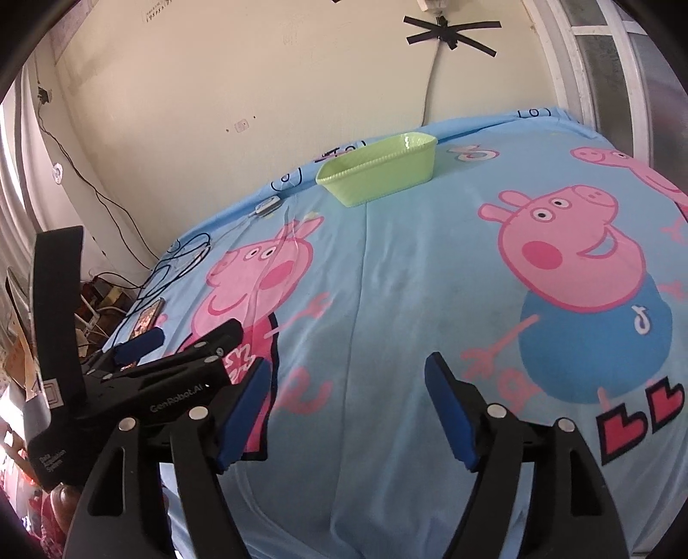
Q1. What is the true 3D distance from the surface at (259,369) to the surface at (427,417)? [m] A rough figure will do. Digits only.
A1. 0.09

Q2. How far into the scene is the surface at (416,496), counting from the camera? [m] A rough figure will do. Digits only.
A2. 0.09

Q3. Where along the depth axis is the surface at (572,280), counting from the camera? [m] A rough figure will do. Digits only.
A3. 0.13

